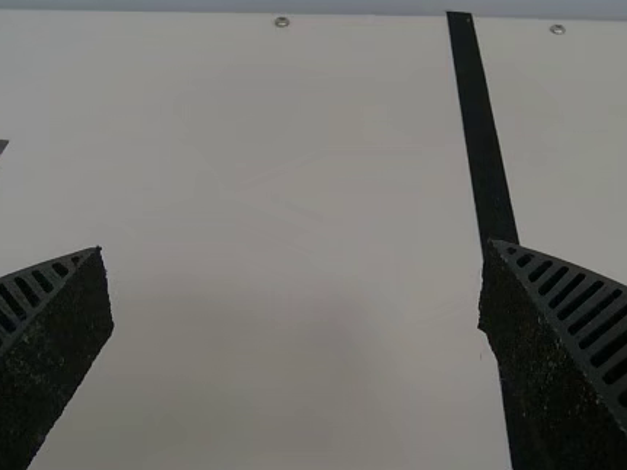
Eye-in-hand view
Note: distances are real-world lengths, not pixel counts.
> The spot at pixel (342, 83) from the spot at pixel (229, 214), distance? Tell me briefly.
16.8cm
> From the camera, how far is the spot at pixel (361, 88)? Tell me briefly.
Close to 47.4cm.
> Looking at this photo, what's the depth of the spot at pixel (457, 163)? Tell me briefly.
Estimated at 41.0cm.
> Is the spot at pixel (242, 185) less than 30cm from the camera? (yes/no)
no
> Need to know if the spot at pixel (479, 26) is further from the camera than the spot at pixel (229, 214). (yes/no)
yes
> Looking at this photo, what's the depth of the spot at pixel (342, 83)? Tell me briefly.
I'd estimate 47.9cm.
> Tell me the distance from the viewpoint to the spot at pixel (601, 53). Tell me briefly.
It's about 50.3cm away.
